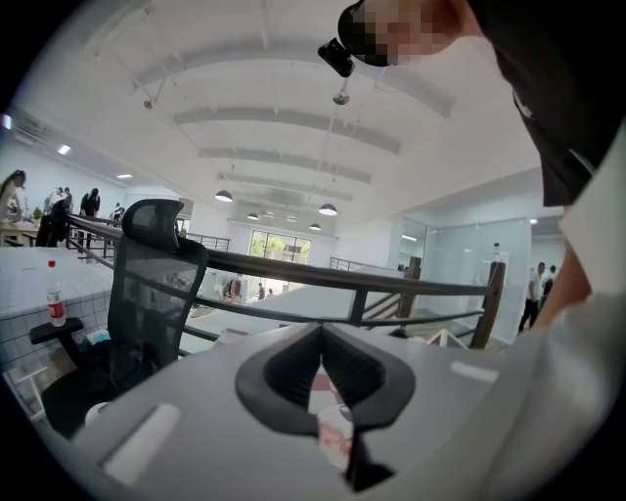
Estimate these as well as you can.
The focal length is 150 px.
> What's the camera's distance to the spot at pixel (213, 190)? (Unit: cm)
427.2 cm
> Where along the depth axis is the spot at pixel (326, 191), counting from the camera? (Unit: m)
4.911 m
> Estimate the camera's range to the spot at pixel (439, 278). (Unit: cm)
319.2 cm
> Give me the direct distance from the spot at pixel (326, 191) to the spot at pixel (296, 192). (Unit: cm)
107.2 cm
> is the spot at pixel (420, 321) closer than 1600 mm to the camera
Yep
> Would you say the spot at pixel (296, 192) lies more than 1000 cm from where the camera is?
Nope
